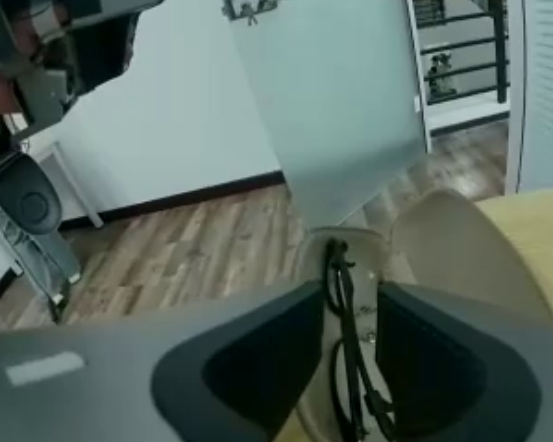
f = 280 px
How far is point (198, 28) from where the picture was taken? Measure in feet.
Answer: It's roughly 4.3 ft from the lens.
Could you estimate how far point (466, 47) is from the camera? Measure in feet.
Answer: Around 4.4 ft.
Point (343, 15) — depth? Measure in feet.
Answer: Roughly 3.0 ft.
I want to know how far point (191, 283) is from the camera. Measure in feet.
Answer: Its depth is about 4.8 ft.
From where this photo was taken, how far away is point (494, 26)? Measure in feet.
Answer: I'd estimate 3.9 ft.
